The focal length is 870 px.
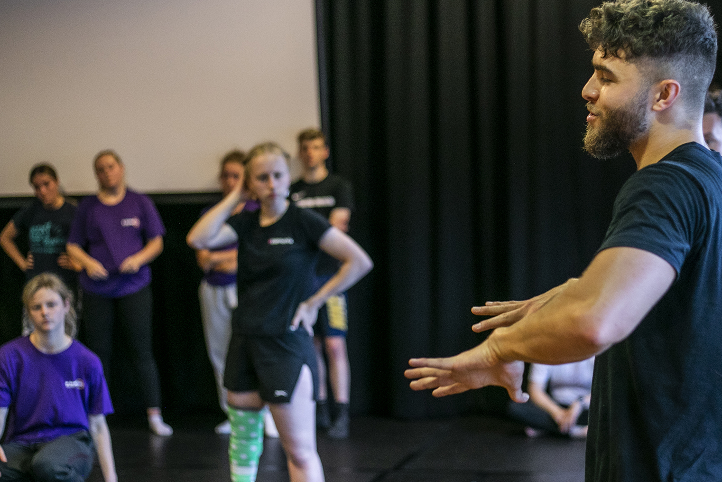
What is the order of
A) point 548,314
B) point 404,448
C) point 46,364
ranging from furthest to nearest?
point 404,448, point 46,364, point 548,314

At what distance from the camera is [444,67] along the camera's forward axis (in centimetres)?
469

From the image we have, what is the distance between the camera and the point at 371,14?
15.9 feet

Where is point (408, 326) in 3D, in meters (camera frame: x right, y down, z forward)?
(0.26, 0.47, 4.73)

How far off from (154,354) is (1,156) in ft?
4.81

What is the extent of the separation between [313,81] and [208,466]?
214cm

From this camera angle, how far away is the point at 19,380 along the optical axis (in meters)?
3.19

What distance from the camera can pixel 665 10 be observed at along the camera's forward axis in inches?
45.3

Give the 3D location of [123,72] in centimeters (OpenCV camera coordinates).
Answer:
(-135, -95, 505)

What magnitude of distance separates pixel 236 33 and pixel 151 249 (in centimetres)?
130

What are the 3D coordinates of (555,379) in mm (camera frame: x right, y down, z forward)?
(972, 691, 4317)

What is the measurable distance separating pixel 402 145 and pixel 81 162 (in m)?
1.88

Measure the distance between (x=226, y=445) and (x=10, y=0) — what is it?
2.88m

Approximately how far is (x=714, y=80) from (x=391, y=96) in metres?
1.66

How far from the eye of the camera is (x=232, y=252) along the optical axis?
4633 millimetres

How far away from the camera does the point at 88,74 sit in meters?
5.10

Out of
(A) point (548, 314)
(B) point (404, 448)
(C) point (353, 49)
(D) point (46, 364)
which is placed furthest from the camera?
(C) point (353, 49)

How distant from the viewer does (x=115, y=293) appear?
181 inches

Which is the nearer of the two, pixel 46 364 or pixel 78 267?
pixel 46 364

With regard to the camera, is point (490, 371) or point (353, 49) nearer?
point (490, 371)

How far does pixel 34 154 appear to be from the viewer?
17.0 feet

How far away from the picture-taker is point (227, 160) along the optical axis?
4728mm

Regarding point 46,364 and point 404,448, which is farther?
point 404,448
